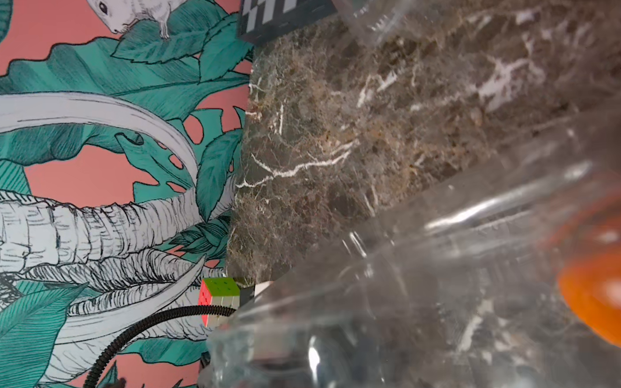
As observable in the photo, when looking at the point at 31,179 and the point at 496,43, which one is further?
the point at 31,179

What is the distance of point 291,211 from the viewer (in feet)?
1.247

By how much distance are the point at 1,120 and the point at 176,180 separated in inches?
9.91

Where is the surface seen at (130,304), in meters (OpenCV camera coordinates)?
(-0.334, 0.190, 0.486)

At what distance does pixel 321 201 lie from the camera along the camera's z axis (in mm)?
338

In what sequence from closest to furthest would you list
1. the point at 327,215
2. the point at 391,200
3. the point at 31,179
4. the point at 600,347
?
the point at 600,347, the point at 391,200, the point at 327,215, the point at 31,179

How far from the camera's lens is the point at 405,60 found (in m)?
0.275

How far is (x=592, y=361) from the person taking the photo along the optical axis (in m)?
0.162

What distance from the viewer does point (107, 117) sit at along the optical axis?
44.3cm

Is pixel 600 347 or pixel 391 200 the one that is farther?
pixel 391 200

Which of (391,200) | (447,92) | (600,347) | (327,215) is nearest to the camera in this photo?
(600,347)

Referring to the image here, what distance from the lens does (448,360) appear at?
8.31 inches

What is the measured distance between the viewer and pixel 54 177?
40.4 centimetres

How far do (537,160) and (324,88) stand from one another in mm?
219

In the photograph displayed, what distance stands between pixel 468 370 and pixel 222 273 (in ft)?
1.600

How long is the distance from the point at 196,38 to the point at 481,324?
549 mm

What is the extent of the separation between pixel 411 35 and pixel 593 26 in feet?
0.375

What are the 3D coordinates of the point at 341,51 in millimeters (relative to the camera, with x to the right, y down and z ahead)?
(29, -139, 342)

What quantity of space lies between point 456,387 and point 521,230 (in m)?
0.103

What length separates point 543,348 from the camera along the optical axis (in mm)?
176

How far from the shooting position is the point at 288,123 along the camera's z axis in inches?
16.15

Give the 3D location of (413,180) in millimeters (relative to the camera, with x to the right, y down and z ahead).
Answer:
(79, -8, 254)

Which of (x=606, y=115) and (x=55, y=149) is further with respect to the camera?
(x=55, y=149)
